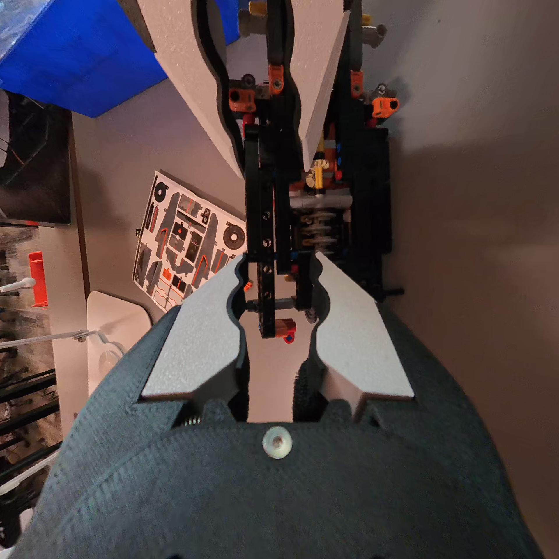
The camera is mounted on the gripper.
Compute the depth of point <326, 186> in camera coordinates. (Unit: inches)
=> approx. 6.1 in
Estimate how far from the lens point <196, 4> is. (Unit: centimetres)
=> approx. 8.5 cm
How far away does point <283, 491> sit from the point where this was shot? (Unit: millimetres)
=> approx. 43 mm
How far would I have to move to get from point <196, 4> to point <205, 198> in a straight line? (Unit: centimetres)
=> approx. 17.7 cm
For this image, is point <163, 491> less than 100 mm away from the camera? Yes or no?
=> yes
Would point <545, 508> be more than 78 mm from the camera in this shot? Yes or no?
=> yes
